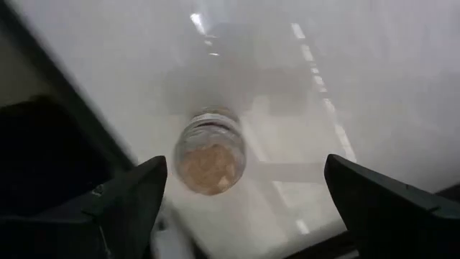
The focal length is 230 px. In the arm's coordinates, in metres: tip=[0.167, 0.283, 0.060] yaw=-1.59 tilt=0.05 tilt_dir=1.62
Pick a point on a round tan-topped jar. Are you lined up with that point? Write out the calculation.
Round tan-topped jar: at (209, 150)
Where the gripper would land: (247, 121)
Offset right in the image ≈ -0.020 m
Offset up in the image ≈ 0.003 m
Image right, in the arm's axes = (cos(yaw), sin(yaw)) = (cos(-1.59), sin(-1.59)) = (-0.019, -1.000)
Image up, in the arm's axes = (-sin(yaw), cos(yaw)) = (1.000, -0.019)
Move = offset right * image right + offset up * image up = -0.020 * (-0.019, -1.000) + 0.003 * (1.000, -0.019) = (0.003, 0.020) m
Goal = tip + move = (0.167, 0.283) + (0.003, 0.020) = (0.170, 0.303) m
Distance to move = sqrt(0.003^2 + 0.020^2) = 0.02022 m
Lined up (within 0.02 m)? 0.02022 >= 0.02, so no
